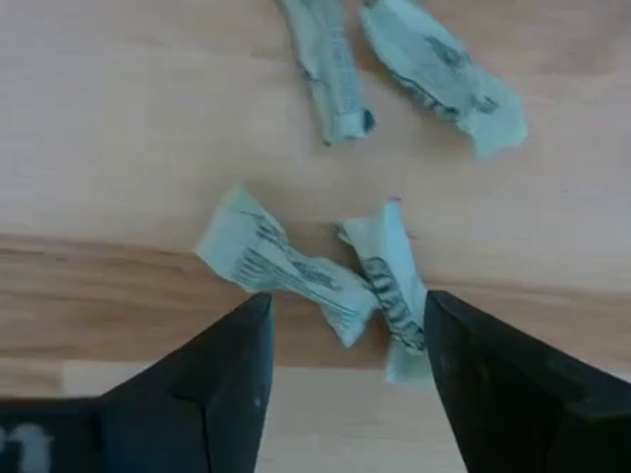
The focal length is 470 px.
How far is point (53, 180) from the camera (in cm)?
12.5
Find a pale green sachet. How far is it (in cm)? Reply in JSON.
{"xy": [426, 56], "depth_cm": 12.6}
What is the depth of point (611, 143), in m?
0.14
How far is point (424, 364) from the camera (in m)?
0.14
